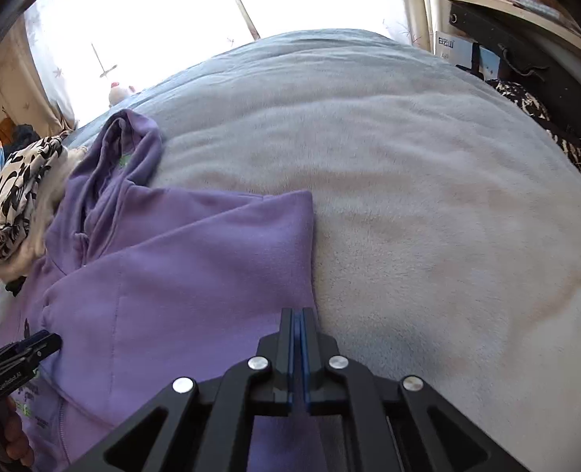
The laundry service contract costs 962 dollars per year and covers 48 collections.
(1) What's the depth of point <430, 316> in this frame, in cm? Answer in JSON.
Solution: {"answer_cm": 12.6}
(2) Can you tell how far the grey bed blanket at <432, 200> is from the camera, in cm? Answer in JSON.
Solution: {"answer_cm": 17.5}
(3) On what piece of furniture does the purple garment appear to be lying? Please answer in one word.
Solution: Bed
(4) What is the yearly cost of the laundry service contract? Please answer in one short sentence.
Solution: The contract costs 962 dollars per year.
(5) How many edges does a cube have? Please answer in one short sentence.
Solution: A cube has twelve edges.
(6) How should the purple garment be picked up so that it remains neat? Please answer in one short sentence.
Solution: It should be gripped gently and supported from beneath so that its folds remain in place.
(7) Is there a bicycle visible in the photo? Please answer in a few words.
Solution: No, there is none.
